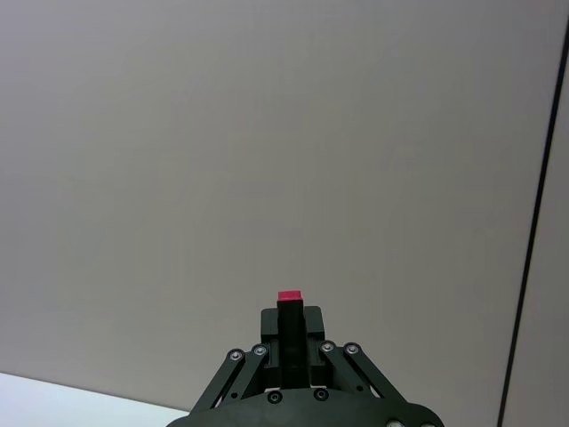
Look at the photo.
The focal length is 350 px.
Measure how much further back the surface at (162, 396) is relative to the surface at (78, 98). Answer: 9.1 cm
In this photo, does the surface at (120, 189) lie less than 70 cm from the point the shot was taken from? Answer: yep
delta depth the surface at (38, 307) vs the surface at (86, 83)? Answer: 10.9 cm
